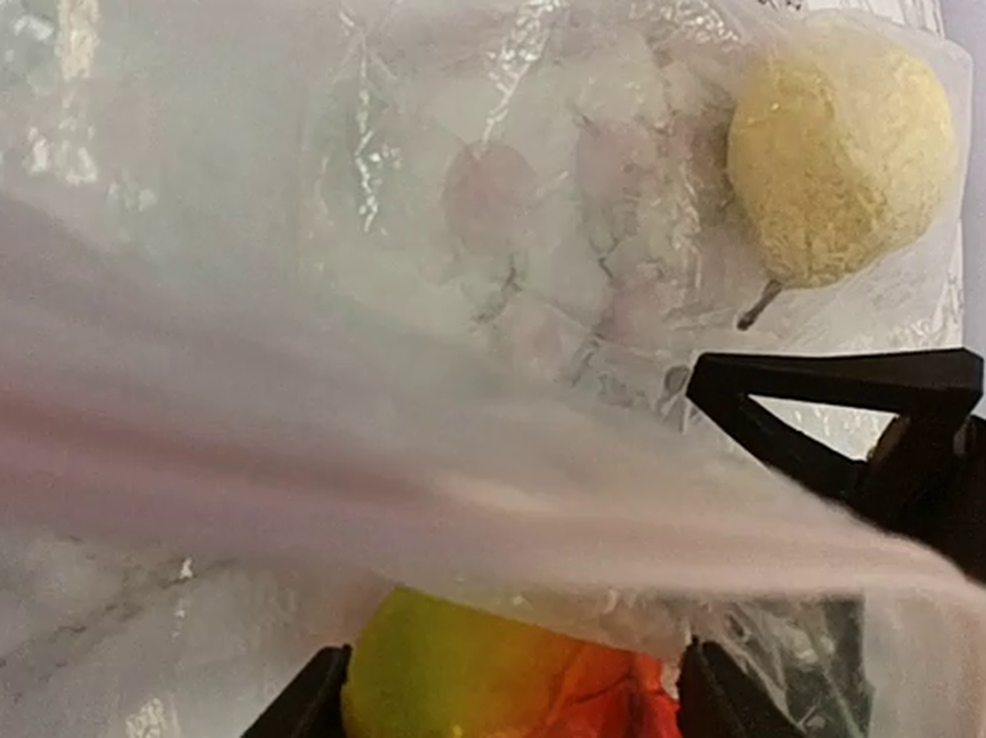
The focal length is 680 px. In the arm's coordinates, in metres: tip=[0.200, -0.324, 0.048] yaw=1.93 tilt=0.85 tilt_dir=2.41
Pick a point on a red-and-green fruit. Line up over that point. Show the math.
Red-and-green fruit: pixel (501, 703)
Going straight down, the gripper lands at: (520, 679)
Error right in the picture ≈ -0.008 m
Error up in the picture ≈ 0.003 m
Picture right, in the arm's axes = (cos(yaw), sin(yaw)) = (cos(1.93), sin(1.93)) = (-0.352, 0.936)
Picture up, in the arm's axes = (-sin(yaw), cos(yaw)) = (-0.936, -0.352)
Move = error right × picture right + error up × picture up = -0.008 × (-0.352, 0.936) + 0.003 × (-0.936, -0.352) = (0.000, -0.009) m
Target = tip + move = (0.200, -0.324) + (0.000, -0.009) = (0.200, -0.333) m
Length of the move = √(0.000² + (-0.009)²) = 0.009 m
Lined up to begin with (within 0.02 m)? 0.009 < 0.02, so yes
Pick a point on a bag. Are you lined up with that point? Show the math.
Bag: pixel (462, 196)
Going straight down, the gripper lands at: (520, 679)
Error right in the picture ≈ 0.025 m (as if seen from straight overhead; perspective puts the point's pixel left of the landing spot)
Error up in the picture ≈ 0.078 m
Picture right, in the arm's axes = (cos(yaw), sin(yaw)) = (cos(1.93), sin(1.93)) = (-0.352, 0.936)
Picture up, in the arm's axes = (-sin(yaw), cos(yaw)) = (-0.936, -0.352)
Move = error right × picture right + error up × picture up = 0.025 × (-0.352, 0.936) + 0.078 × (-0.936, -0.352) = (-0.082, -0.004) m
Target = tip + move = (0.200, -0.324) + (-0.082, -0.004) = (0.118, -0.328) m
Length of the move = √((-0.082)² + (-0.004)²) = 0.082 m
Lined up (within 0.02 m)? 0.082 ≥ 0.02, so no
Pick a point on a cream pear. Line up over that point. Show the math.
Cream pear: pixel (841, 152)
Going straight down, the gripper lands at: (520, 679)
Error right in the picture ≈ 0.127 m
Error up in the picture ≈ 0.096 m
Picture right, in the arm's axes = (cos(yaw), sin(yaw)) = (cos(1.93), sin(1.93)) = (-0.352, 0.936)
Picture up, in the arm's axes = (-sin(yaw), cos(yaw)) = (-0.936, -0.352)
Move = error right × picture right + error up × picture up = 0.127 × (-0.352, 0.936) + 0.096 × (-0.936, -0.352) = (-0.135, 0.085) m
Target = tip + move = (0.200, -0.324) + (-0.135, 0.085) = (0.065, -0.239) m
Length of the move = √((-0.135)² + 0.085²) = 0.160 m
Lined up to begin with (within 0.02 m)? 0.160 ≥ 0.02, so no
